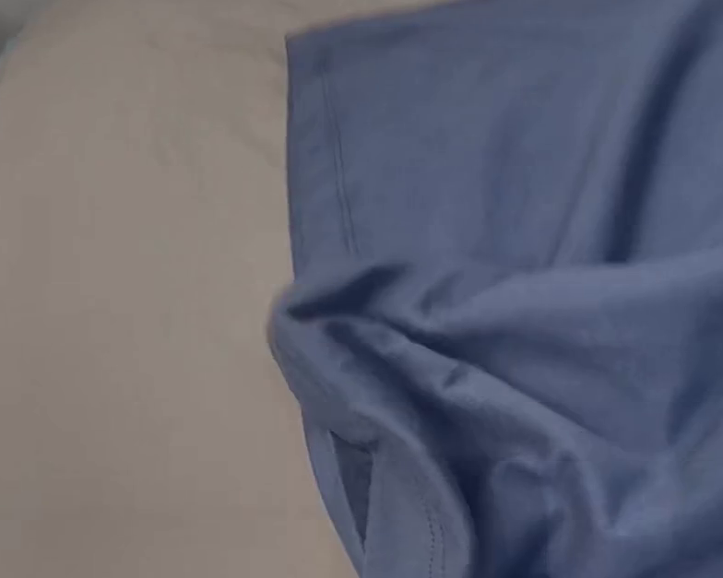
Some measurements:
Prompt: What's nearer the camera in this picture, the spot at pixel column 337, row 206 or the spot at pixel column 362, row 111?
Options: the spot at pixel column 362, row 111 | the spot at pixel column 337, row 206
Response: the spot at pixel column 337, row 206

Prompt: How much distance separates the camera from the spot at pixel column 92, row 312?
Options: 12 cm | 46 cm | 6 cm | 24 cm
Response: 24 cm

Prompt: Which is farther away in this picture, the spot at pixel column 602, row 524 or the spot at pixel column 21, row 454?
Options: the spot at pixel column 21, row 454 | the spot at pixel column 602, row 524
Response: the spot at pixel column 21, row 454

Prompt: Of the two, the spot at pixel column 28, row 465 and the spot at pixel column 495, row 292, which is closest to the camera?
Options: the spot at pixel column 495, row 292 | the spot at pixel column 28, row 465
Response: the spot at pixel column 495, row 292

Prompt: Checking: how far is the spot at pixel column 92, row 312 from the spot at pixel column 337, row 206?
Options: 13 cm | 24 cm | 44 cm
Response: 13 cm

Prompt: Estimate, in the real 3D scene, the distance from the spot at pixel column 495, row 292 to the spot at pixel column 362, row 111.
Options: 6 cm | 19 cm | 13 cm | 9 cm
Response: 13 cm

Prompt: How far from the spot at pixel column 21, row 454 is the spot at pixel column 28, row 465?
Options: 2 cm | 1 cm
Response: 1 cm

